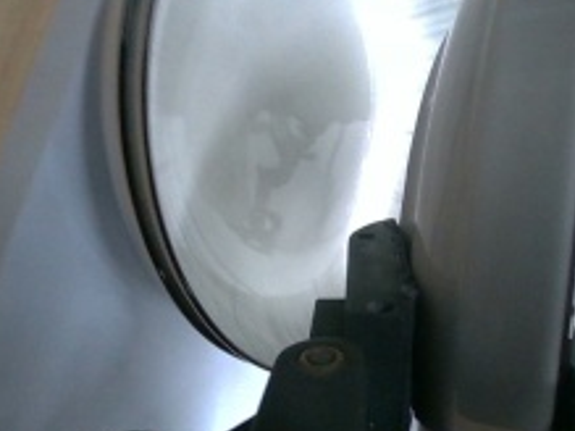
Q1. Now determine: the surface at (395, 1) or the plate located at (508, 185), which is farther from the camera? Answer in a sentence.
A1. Of the surface at (395, 1) and the plate located at (508, 185), the one with the larger depth is the surface at (395, 1).

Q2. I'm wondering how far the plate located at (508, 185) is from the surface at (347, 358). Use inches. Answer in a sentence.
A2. The 3D distance between the surface at (347, 358) and the plate located at (508, 185) comes to 1.2 inches.

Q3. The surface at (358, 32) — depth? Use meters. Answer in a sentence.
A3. Measured from the camera, the surface at (358, 32) is 0.241 meters away.

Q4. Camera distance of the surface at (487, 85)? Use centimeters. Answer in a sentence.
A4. In this image, the depth of the surface at (487, 85) is roughly 6.6 centimeters.

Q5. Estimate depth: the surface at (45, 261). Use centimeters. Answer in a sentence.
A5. In camera coordinates, the surface at (45, 261) has a depth of 16.3 centimeters.

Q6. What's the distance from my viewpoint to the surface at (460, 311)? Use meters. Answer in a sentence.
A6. Looking through the camera, the surface at (460, 311) is about 0.069 meters away.

